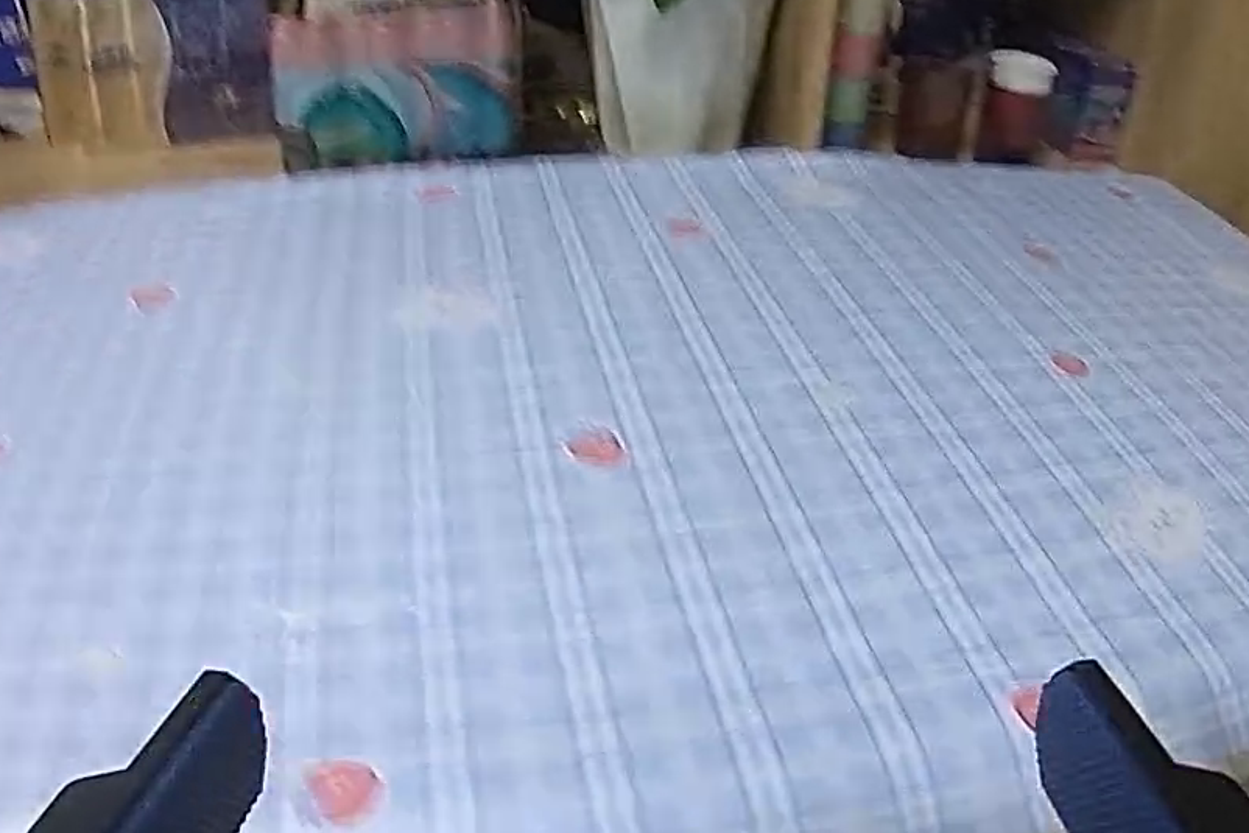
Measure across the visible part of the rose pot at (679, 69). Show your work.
Physical size ≈ 14.3 cm
Opposite edges: (592, 53), (762, 56)
Size in the image = √((762 − 592)² + (56 − 53)²) = 170 px
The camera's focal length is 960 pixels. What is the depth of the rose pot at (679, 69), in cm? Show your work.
Distance = focal length × physical size / size in the image = 960 × 14.3 / 170 = 80.8 cm
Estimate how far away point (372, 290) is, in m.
0.561
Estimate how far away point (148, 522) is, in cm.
38.3
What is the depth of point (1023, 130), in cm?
86.0
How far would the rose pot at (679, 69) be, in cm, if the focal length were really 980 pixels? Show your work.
Distance = focal length × physical size / size in the image = 980 × 14.3 / 170 = 82.4 cm
